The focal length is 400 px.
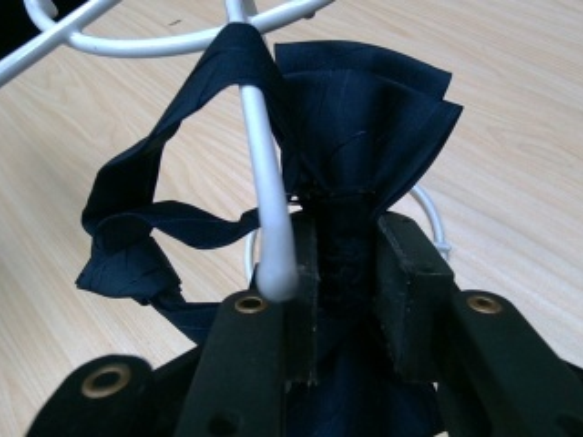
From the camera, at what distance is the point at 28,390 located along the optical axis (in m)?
0.28

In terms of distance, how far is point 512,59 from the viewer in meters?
0.32

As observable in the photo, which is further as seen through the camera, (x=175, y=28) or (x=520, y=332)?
(x=175, y=28)

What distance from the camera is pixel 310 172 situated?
9.9cm

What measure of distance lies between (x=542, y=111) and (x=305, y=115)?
270 millimetres

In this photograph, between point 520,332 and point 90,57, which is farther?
point 90,57

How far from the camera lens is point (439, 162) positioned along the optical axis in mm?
288

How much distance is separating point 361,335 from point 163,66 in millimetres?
393

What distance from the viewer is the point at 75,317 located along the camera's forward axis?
30.0 cm

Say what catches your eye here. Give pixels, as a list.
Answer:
- navy bow tie (352, 117)

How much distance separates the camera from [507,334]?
62 millimetres

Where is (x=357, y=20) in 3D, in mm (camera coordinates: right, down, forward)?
(65, -191, 379)

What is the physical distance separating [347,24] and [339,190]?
1.115ft

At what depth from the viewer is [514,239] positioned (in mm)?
251

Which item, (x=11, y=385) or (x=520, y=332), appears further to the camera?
(x=11, y=385)

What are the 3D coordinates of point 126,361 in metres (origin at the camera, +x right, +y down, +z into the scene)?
(-0.025, 0.022, 0.062)

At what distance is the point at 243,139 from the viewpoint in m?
0.34

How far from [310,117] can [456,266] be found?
19.2cm
